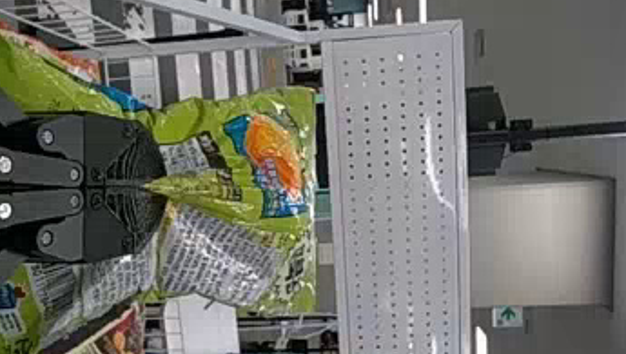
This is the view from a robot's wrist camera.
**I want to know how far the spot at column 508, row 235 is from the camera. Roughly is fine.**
About 214 centimetres.

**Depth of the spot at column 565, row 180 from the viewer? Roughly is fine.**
About 216 centimetres.

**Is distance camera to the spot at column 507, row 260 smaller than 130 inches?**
Yes.

